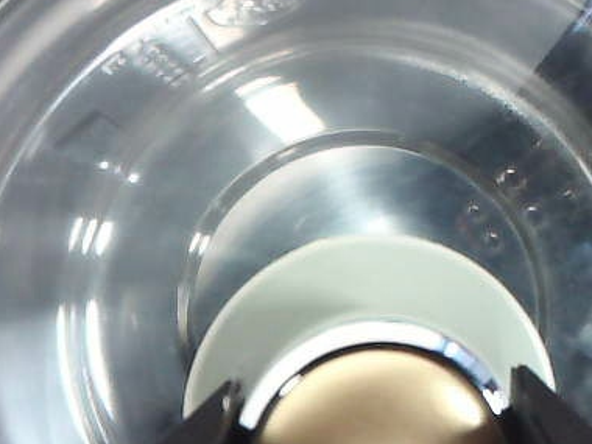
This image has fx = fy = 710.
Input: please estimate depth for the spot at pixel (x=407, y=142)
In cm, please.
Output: 25.5 cm.
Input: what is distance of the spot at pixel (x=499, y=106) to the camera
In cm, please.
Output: 23.9 cm.
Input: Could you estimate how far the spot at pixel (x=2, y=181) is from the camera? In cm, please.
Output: 18.2 cm.
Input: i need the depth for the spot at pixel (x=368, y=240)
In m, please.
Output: 0.136 m.
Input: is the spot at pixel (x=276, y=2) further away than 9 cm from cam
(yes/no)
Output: Yes.
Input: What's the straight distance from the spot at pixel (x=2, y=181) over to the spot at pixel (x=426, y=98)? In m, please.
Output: 0.134 m.
